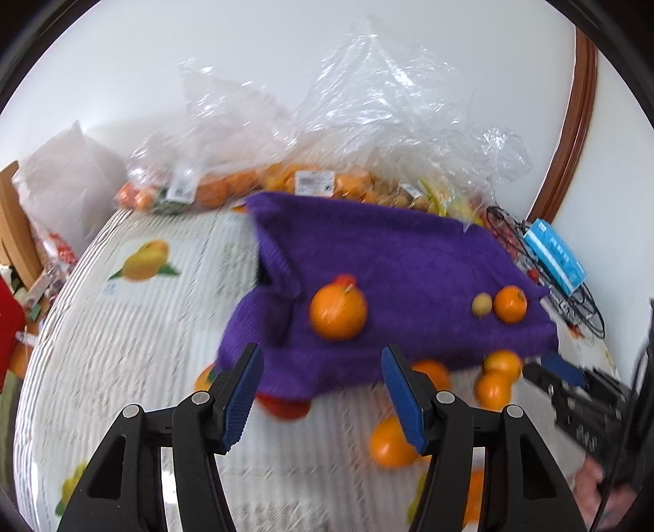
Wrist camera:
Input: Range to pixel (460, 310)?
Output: About 23.9cm
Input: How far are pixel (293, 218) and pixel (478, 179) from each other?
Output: About 23.1cm
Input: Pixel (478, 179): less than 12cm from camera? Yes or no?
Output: No
